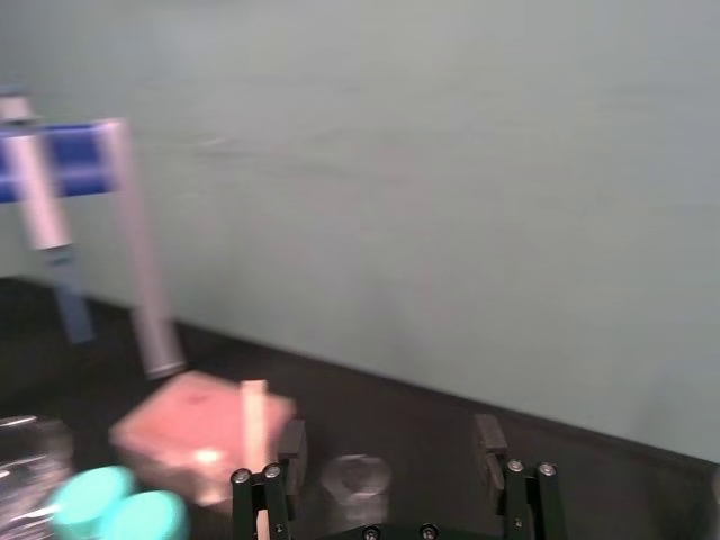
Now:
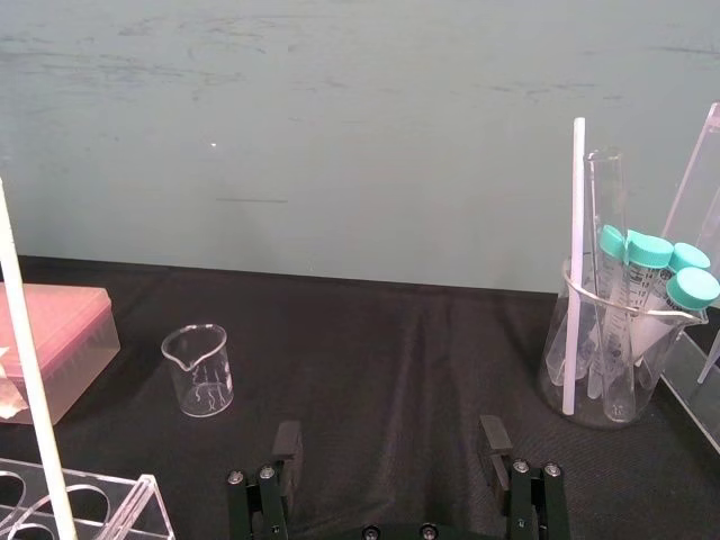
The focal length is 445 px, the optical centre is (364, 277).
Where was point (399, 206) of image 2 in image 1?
[542, 305]
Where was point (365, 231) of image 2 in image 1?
[503, 323]
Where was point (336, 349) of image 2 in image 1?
[472, 488]
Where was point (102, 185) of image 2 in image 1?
[271, 252]
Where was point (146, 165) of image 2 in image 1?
[309, 241]
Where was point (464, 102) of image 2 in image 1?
[625, 215]
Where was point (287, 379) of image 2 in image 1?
[424, 515]
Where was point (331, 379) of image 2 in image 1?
[465, 525]
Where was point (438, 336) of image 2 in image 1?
[577, 494]
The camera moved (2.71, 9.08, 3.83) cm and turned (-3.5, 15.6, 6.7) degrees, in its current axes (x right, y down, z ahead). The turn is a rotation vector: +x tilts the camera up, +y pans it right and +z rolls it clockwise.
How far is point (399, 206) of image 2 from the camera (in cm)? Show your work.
In image 1: (542, 305)
Lens distortion: small
Without the rotation = (542, 305) rotated by (3.5, -15.6, -6.7) degrees = (413, 264)
Shift in y = 264 - 206 = 58 px
Pixels from centre = 264 - 277 = -13 px
Depth = (focal length · move down - pixels from centre · move ahead) / shift = (445 · 9.08 - (-13) · 3.83) / 58 = (4040.6 - (-49.79)) / 58 = 4090.39 / 58 = 70.5 cm
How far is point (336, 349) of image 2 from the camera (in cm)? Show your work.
In image 1: (472, 488)
Lens distortion: small
Without the rotation = (472, 488) rotated by (3.5, -15.6, -6.7) degrees = (369, 443)
Shift in y = 443 - 349 = 94 px
Pixels from centre = 443 - 277 = 166 px
Depth = (focal length · move down - pixels from centre · move ahead) / shift = (445 · 9.08 - 166 · 3.83) / 94 = (4040.6 - 635.78) / 94 = 3404.82 / 94 = 36.2 cm
